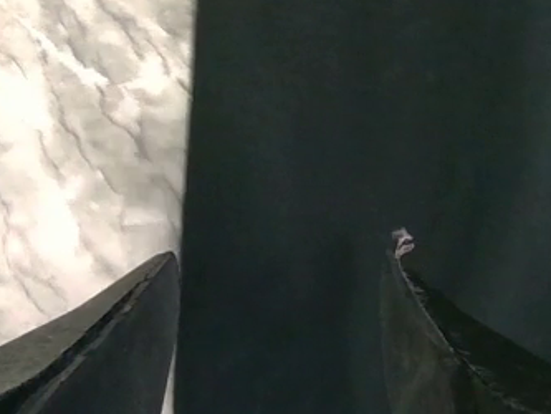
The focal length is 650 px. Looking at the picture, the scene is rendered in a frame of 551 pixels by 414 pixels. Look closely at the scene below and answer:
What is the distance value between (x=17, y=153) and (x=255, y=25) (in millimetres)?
63

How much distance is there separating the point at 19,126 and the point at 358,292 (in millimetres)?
100

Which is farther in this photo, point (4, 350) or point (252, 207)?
point (252, 207)

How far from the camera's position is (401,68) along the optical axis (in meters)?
0.160

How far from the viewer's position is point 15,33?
0.469ft

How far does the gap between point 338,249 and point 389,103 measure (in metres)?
0.043

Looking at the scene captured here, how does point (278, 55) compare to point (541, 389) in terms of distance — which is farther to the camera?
point (278, 55)

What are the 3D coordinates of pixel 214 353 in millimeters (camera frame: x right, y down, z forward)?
(-17, 42, 187)

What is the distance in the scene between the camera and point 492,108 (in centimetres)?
17.0

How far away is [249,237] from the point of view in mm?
173

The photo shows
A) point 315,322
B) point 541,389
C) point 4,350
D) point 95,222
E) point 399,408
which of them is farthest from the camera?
point 315,322

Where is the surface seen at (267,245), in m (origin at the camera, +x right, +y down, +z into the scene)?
(-0.002, 0.010, 0.175)

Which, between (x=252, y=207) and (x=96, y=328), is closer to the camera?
(x=96, y=328)

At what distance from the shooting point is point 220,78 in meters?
0.153

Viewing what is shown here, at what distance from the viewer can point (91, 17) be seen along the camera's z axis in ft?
0.473

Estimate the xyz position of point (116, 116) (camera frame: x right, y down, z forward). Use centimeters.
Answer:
(-3.8, -2.1, 15.5)

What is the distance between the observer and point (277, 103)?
15.8cm

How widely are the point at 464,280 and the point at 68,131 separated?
0.390 ft

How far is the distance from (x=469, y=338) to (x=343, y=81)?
0.083 meters

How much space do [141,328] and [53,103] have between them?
0.207ft

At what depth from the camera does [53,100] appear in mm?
151

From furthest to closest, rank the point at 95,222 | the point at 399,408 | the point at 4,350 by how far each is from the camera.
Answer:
1. the point at 95,222
2. the point at 399,408
3. the point at 4,350

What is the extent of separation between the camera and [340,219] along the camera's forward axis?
0.176 meters
